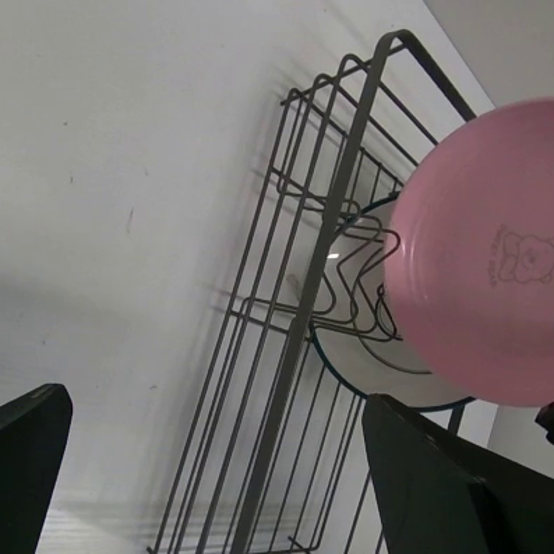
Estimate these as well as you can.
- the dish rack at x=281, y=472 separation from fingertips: 37.4 centimetres.
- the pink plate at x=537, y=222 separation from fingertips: 31.3 centimetres.
